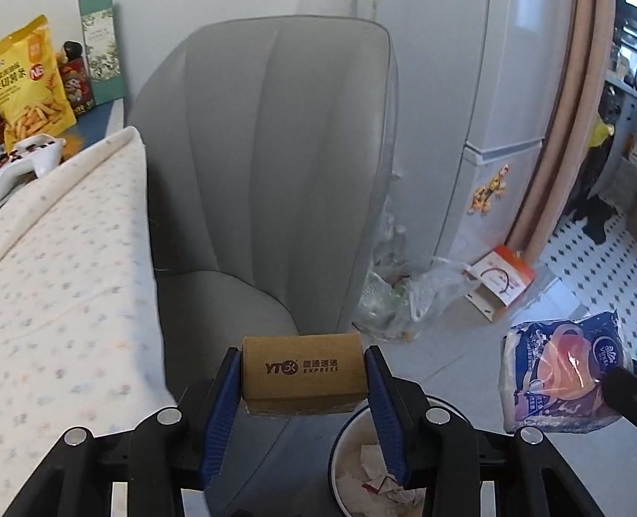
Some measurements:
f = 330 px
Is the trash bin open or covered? Open
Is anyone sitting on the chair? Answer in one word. No
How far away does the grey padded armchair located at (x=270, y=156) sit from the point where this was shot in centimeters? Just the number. 44.4
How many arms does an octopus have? An octopus has eight arms.
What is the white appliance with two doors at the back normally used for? Keeping food cold
